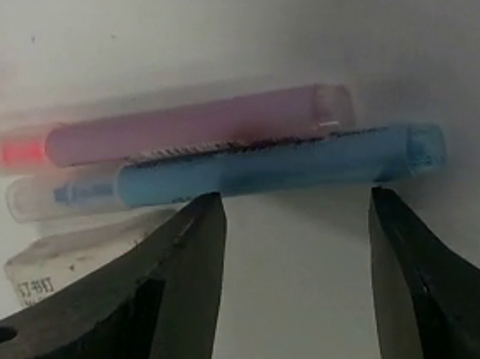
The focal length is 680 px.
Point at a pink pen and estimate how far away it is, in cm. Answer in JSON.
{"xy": [307, 112], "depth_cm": 14.5}
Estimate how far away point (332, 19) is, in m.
0.140
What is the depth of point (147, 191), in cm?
16.2
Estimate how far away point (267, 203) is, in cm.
16.1
